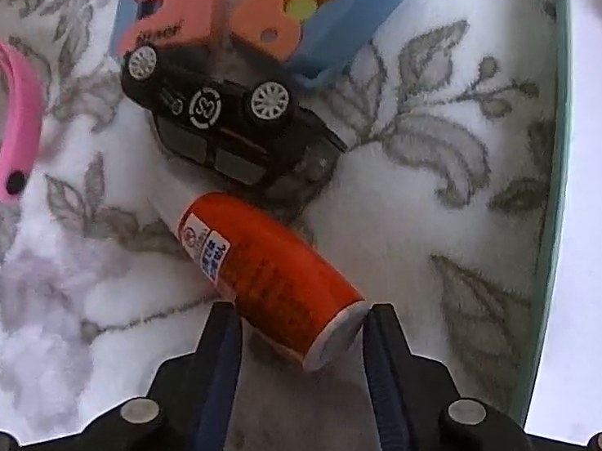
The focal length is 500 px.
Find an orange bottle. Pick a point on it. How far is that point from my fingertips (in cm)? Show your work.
Where the fingertips would meet: pixel (300, 322), depth ≈ 12.9 cm
Orange bottle: pixel (257, 263), depth ≈ 11.5 cm
Forward = object depth - fingertip depth = 11.5 - 12.9 = -1.4 cm
Right of the fingertips ≈ -1.0 cm
Down from the fingertips ≈ -1.8 cm
Total distance = √(forward² + right² + down²) = √((-1.4)² + (-1.0)² + (-1.8)²) = 2.5 cm
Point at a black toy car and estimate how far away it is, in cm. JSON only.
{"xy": [248, 134], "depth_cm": 12.4}
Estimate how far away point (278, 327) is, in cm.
11.1
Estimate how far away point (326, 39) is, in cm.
14.4
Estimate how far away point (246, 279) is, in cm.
11.5
